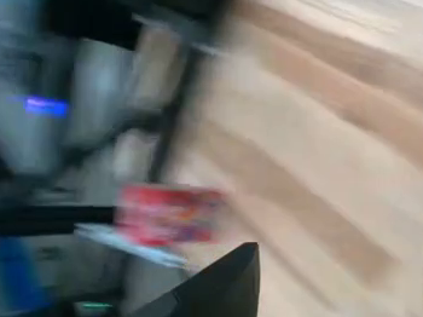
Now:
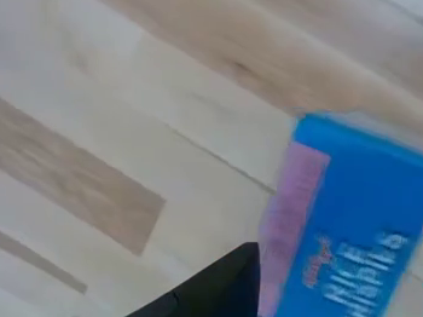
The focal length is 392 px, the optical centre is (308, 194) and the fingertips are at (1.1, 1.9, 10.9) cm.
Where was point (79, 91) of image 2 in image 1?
[353, 185]
